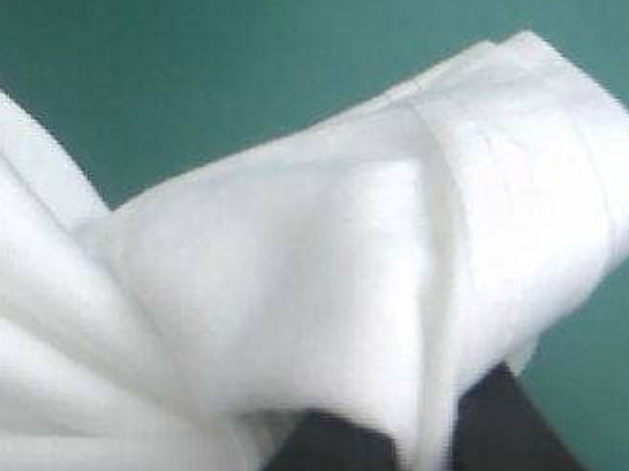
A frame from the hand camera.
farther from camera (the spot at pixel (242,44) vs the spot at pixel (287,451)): the spot at pixel (242,44)
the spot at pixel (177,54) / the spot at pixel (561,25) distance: 3.6 inches
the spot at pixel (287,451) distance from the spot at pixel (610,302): 5.4 inches
